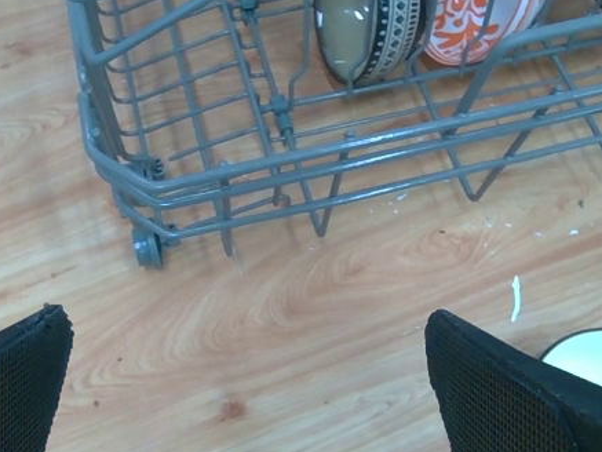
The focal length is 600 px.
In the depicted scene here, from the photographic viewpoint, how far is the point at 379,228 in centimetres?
44.0

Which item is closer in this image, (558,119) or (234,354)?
(558,119)

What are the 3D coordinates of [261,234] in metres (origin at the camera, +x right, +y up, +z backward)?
(-0.030, -0.007, -0.431)

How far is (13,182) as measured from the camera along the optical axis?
43.6 cm

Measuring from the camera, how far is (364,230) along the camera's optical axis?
43.8cm

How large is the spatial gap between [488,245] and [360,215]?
94 mm

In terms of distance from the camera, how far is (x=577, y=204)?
1.506 feet

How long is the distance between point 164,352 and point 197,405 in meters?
0.042

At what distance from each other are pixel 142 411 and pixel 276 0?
362 millimetres

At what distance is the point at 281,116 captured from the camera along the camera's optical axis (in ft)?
1.522

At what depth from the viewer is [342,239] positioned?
434 mm

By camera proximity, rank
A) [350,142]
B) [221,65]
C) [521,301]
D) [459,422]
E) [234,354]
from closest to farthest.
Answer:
[459,422] → [350,142] → [234,354] → [521,301] → [221,65]

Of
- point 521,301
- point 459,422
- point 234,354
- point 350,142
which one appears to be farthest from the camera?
point 521,301

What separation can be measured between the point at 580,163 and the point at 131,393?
0.373m

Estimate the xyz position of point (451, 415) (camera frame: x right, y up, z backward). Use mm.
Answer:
(33, -42, -135)

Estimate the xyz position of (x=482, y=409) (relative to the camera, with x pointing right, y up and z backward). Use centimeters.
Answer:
(3.5, -3.6, -11.7)

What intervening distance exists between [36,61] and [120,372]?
0.912 ft

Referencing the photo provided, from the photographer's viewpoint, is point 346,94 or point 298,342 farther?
point 346,94

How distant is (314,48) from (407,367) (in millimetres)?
271

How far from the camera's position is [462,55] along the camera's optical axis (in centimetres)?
47.2

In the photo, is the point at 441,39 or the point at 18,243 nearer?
the point at 18,243

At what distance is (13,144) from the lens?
0.450 m

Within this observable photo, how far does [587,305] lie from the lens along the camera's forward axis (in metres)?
0.425
